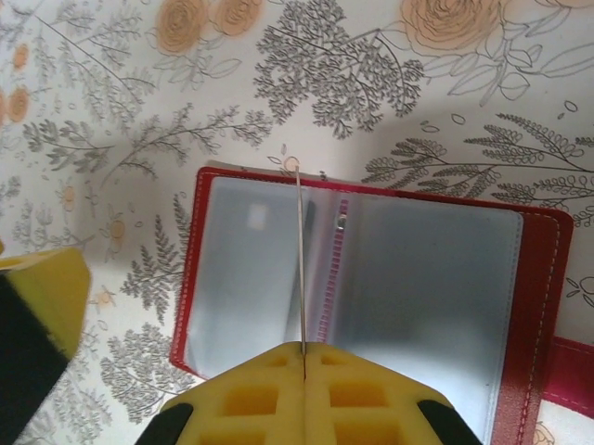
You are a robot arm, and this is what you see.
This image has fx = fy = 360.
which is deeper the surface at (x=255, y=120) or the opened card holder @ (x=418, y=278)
surface at (x=255, y=120)

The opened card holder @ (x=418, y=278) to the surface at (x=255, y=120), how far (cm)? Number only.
10.6

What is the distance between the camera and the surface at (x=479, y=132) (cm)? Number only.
13.2

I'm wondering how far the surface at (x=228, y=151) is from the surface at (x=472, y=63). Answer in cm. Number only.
11.5

